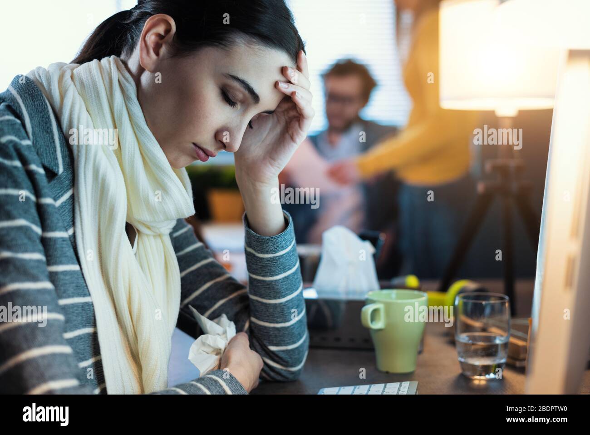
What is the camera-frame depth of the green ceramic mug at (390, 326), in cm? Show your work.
Opposite edges: (394, 289), (394, 373)
Physical span across the line of sight ≈ 12.9 cm
Span in pixels = 373 - 289 = 84 px
Focal length ≈ 570 px
Distance = focal length * physical span / span in pixels = 570 * 12.9 / 84 = 87.5 cm
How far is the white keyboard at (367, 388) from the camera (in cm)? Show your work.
Opposite edges: (320, 389), (417, 388)
Physical span across the line of sight ≈ 13.2 cm
Span in pixels = sqrt((417 - 320)^2 + (389 - 388)^2) = 97 px
Distance = focal length * physical span / span in pixels = 570 * 13.2 / 97 = 77.6 cm
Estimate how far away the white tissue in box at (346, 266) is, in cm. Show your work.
Opposite edges: (345, 227), (345, 298)
Physical span across the line of sight ≈ 13.3 cm
Span in pixels = 298 - 227 = 71 px
Distance = focal length * physical span / span in pixels = 570 * 13.3 / 71 = 106.8 cm
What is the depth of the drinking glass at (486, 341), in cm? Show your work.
Opposite edges: (482, 291), (482, 380)
Physical span across the line of sight ≈ 13.7 cm
Span in pixels = 380 - 291 = 89 px
Distance = focal length * physical span / span in pixels = 570 * 13.7 / 89 = 87.7 cm
